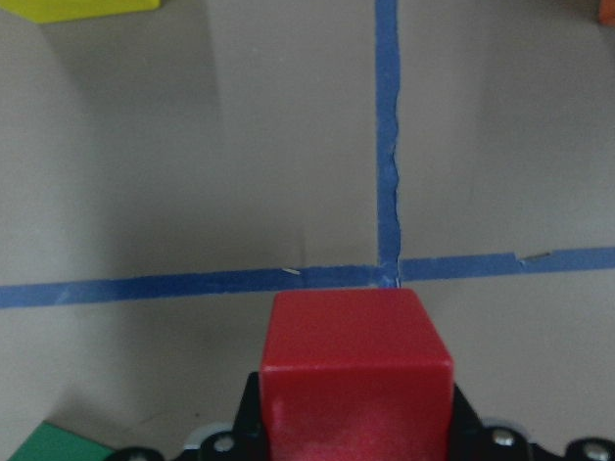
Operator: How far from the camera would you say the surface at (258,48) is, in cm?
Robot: 18.0
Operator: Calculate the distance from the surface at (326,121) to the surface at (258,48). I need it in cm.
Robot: 3.9
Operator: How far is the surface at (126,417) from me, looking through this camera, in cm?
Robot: 20.8
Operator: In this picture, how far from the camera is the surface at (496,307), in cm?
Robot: 20.2
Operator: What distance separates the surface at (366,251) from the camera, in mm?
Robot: 196
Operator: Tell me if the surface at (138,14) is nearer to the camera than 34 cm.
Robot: Yes.
